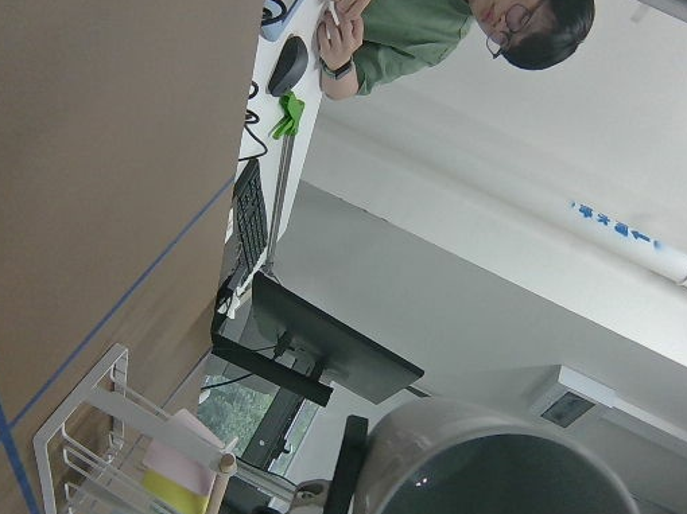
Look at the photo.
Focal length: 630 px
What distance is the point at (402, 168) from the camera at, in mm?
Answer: Around 2619 mm.
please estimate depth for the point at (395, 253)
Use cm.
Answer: Around 252 cm.
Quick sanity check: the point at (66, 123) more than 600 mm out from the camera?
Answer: No.
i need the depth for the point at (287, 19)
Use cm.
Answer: Around 92 cm.
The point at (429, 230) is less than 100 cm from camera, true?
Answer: No.
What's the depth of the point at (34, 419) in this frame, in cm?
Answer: Around 55 cm.
